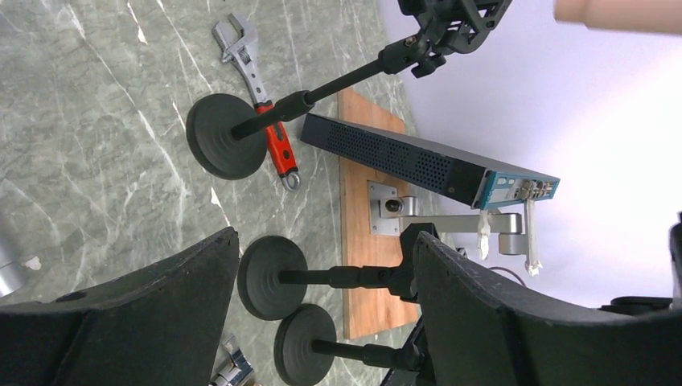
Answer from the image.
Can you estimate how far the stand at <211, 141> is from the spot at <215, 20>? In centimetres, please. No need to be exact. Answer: 17 cm
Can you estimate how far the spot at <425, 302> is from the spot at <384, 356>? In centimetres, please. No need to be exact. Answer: 30 cm
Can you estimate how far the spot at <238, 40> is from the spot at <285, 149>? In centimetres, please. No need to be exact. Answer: 16 cm
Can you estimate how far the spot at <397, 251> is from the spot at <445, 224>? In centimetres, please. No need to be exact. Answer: 15 cm
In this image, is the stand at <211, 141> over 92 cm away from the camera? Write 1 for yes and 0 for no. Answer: 0
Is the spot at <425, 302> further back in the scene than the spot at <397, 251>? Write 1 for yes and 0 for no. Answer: 0
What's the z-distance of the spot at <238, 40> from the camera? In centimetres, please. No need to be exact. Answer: 46 cm
